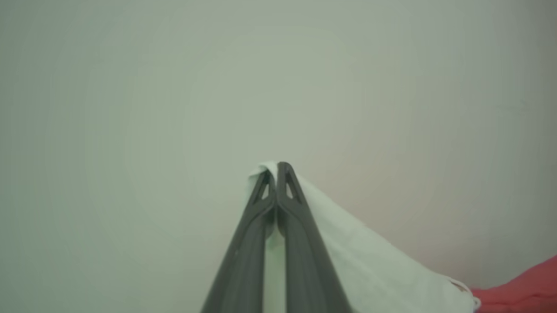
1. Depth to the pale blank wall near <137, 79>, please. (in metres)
About 0.284 metres.
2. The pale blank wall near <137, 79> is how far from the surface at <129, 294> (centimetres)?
About 25.7 centimetres.
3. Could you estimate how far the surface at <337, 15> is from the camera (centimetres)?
About 33.3 centimetres.
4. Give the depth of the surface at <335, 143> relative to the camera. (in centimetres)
About 34.0 centimetres.
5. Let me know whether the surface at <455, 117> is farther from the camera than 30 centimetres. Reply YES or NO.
YES.
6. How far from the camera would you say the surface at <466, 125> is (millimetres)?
About 385 millimetres.
